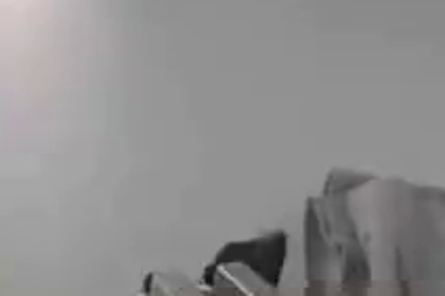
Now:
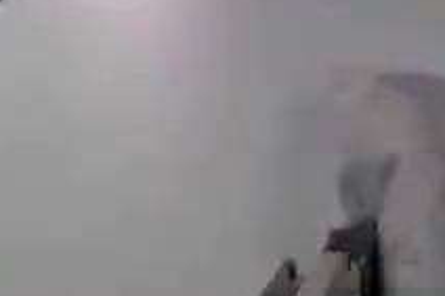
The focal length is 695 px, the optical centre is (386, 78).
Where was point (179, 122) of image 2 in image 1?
out of view
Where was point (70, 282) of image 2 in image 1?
out of view
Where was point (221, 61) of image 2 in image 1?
out of view
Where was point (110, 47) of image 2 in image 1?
out of view
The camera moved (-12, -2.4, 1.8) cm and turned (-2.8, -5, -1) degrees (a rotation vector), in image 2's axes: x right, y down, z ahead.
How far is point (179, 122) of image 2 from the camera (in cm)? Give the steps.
In image 1: out of view, so can't triangulate
Estimated depth ≈ 28.0 cm
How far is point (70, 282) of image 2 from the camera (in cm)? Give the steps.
In image 1: out of view, so can't triangulate
Estimated depth ≈ 20.7 cm
